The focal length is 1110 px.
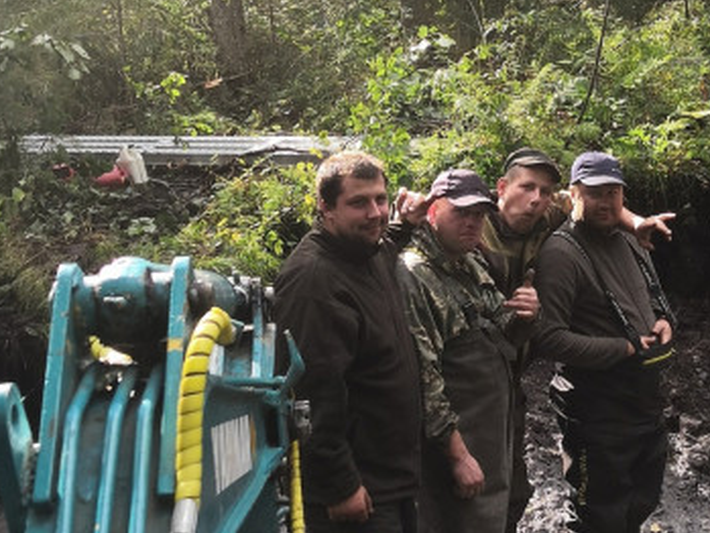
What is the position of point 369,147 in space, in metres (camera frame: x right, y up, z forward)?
(0.11, 0.84, 7.90)

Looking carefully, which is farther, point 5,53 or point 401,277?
point 5,53

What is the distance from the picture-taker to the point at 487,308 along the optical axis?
4233mm

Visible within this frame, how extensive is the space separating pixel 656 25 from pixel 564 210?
6.01 meters

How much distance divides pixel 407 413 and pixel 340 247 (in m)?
0.60

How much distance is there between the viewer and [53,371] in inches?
86.8

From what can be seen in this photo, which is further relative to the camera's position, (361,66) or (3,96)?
(361,66)

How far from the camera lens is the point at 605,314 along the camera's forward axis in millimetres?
4640

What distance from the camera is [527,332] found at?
4.59m

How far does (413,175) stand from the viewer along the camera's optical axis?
7806 mm

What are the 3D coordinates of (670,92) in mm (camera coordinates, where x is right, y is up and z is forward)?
(2606, 1441, 9042)

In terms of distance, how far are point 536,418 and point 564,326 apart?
10.1 feet

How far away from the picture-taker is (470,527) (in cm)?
412

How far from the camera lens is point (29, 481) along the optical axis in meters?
2.12

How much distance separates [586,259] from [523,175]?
1.53ft

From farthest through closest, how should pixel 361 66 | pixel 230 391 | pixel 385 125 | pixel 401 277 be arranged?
pixel 361 66
pixel 385 125
pixel 401 277
pixel 230 391

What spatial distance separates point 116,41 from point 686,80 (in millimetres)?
5763

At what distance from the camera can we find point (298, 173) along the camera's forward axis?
26.0 feet

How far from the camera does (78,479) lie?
2.09 m

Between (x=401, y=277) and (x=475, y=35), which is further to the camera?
(x=475, y=35)

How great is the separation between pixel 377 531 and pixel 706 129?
598cm

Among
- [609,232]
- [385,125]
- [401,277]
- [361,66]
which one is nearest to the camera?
[401,277]

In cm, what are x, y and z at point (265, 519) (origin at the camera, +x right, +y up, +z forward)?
(-21, -60, 264)
